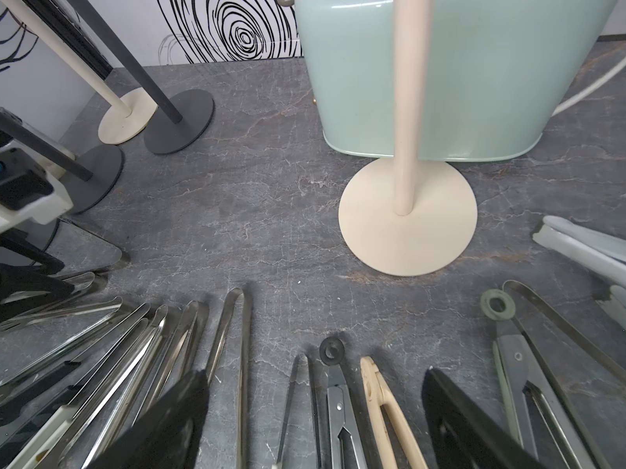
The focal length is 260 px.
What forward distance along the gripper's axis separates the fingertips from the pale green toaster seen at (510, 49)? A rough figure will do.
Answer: 15 cm
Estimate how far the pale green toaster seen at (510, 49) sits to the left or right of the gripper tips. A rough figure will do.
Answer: 13 cm to the right
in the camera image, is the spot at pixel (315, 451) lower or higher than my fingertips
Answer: lower
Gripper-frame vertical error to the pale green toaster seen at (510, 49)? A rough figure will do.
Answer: 11 cm up
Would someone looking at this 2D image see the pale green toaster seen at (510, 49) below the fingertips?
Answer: no
